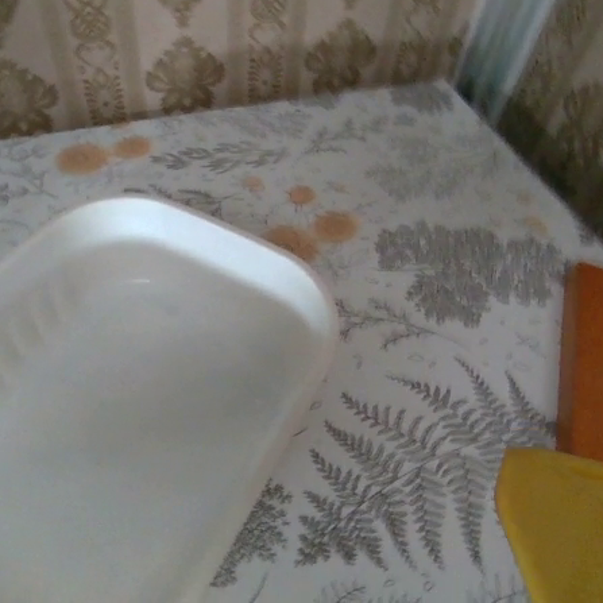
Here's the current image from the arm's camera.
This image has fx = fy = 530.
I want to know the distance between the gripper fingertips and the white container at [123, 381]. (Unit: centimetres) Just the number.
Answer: 20.7
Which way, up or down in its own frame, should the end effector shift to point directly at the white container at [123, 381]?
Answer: down
